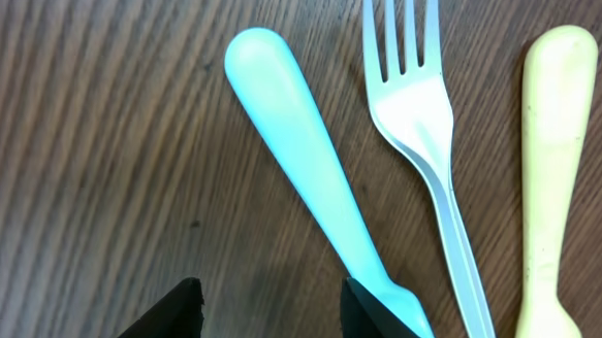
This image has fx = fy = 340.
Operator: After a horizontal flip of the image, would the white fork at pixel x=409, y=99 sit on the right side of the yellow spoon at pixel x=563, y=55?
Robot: Yes.
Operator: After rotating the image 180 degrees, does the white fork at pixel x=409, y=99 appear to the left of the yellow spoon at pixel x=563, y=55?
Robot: No.
